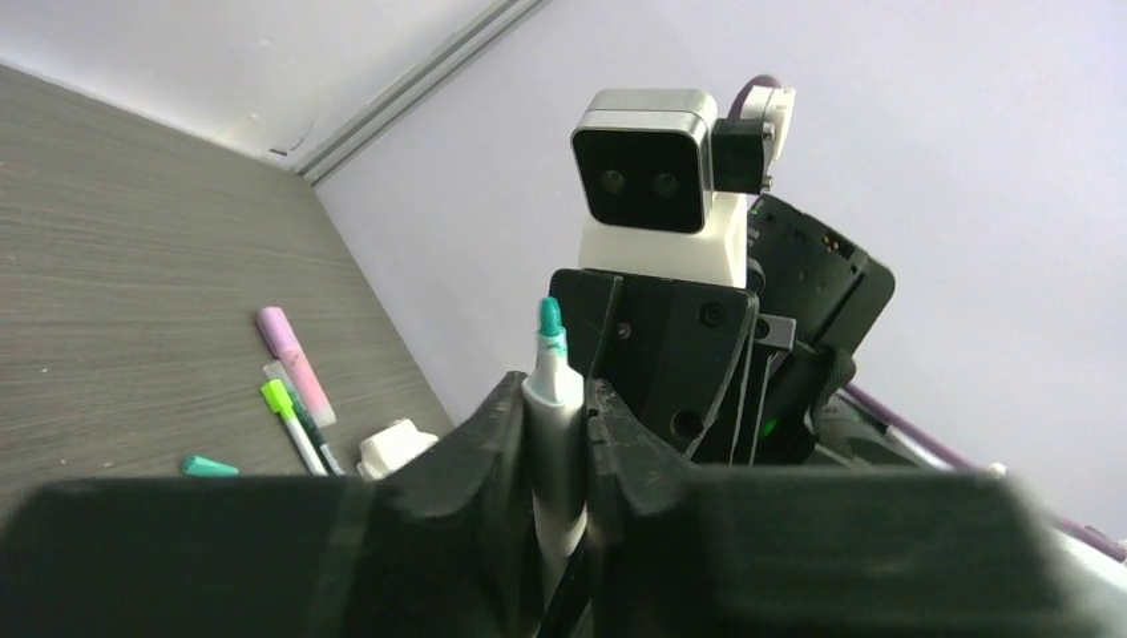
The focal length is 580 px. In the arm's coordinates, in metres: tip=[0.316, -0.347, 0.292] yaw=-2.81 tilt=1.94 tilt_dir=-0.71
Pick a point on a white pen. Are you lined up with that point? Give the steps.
White pen: at (553, 384)
Going straight down, the gripper lands: below the image
Offset right in the image ≈ -0.011 m
Offset up in the image ≈ -0.035 m (as if seen from straight overhead; perspective puts the point's pixel above the landing spot)
Image right, in the arm's axes = (cos(yaw), sin(yaw)) = (cos(-2.81), sin(-2.81)) = (-0.946, -0.326)
Image up, in the arm's axes = (-sin(yaw), cos(yaw)) = (0.326, -0.946)
Move = offset right × image right + offset up × image up = -0.011 × (-0.946, -0.326) + (-0.035) × (0.326, -0.946) = (-0.001, 0.037) m
Target = tip + move = (0.316, -0.347) + (-0.001, 0.037) = (0.315, -0.310) m
Distance to move = √((-0.001)² + 0.037²) = 0.037 m
Lined up (within 0.02 m)? 0.037 ≥ 0.02, so no
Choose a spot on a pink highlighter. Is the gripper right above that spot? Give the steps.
Pink highlighter: at (275, 328)
Going straight down, the gripper lands: below the image
Offset right in the image ≈ -0.098 m
Offset up in the image ≈ 0.340 m
Image right, in the arm's axes = (cos(yaw), sin(yaw)) = (cos(-2.81), sin(-2.81)) = (-0.946, -0.326)
Image up, in the arm's axes = (-sin(yaw), cos(yaw)) = (0.326, -0.946)
Move = offset right × image right + offset up × image up = -0.098 × (-0.946, -0.326) + 0.340 × (0.326, -0.946) = (0.204, -0.290) m
Target = tip + move = (0.316, -0.347) + (0.204, -0.290) = (0.520, -0.637) m
Distance to move = √(0.204² + (-0.290)²) = 0.355 m
Lined up (within 0.02 m)? 0.355 ≥ 0.02, so no
